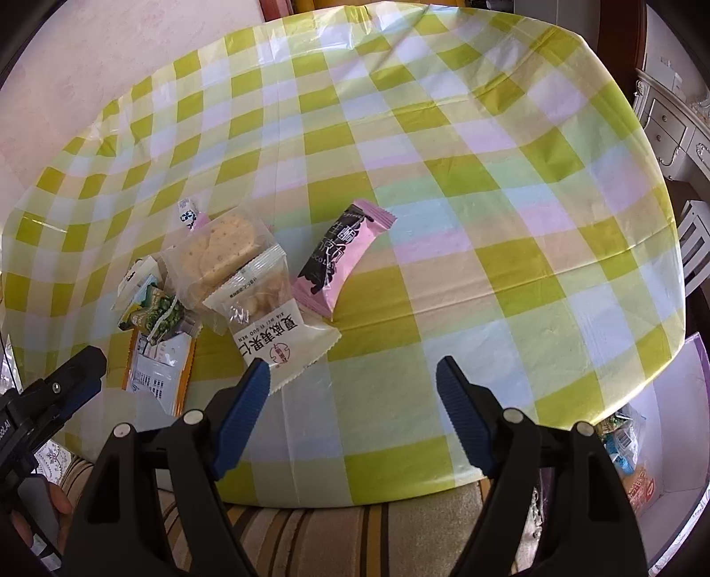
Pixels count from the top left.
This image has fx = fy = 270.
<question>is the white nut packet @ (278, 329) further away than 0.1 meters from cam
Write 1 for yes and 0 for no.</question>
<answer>1</answer>
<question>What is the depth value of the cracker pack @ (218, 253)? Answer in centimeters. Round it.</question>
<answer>~17 centimeters.</answer>
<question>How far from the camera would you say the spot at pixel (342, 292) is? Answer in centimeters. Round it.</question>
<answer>~18 centimeters.</answer>
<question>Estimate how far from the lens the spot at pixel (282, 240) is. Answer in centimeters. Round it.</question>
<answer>~21 centimeters.</answer>
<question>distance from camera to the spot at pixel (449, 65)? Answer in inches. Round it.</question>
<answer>~11 inches.</answer>
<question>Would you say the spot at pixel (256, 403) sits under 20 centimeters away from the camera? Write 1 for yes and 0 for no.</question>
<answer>1</answer>
